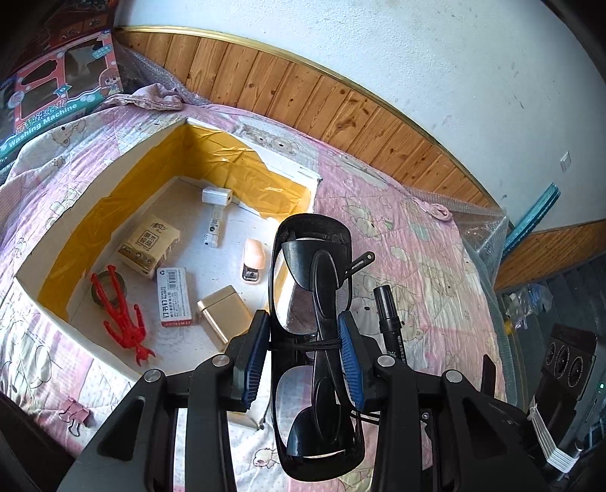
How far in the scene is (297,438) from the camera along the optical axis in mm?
86

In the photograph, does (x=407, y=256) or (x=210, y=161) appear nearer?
(x=210, y=161)

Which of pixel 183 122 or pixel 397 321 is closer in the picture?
pixel 397 321

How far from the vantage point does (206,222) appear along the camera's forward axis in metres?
0.329

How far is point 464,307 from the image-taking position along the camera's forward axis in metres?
0.546

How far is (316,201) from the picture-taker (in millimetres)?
483

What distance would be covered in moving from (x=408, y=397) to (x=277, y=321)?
74 mm

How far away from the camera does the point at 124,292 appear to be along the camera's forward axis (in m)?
0.211

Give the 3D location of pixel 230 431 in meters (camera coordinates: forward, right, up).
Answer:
(0.189, -0.077, -0.188)

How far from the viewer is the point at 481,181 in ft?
2.262

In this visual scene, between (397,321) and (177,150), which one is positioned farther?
(177,150)

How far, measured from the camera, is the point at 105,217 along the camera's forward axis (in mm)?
192

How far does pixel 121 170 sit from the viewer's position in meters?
0.188

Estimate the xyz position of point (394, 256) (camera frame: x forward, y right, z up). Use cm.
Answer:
(50.1, 20.9, -0.1)

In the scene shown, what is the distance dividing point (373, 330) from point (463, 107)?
0.723m

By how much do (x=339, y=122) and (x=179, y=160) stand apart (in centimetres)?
48.2

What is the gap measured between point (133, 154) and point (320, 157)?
514 mm
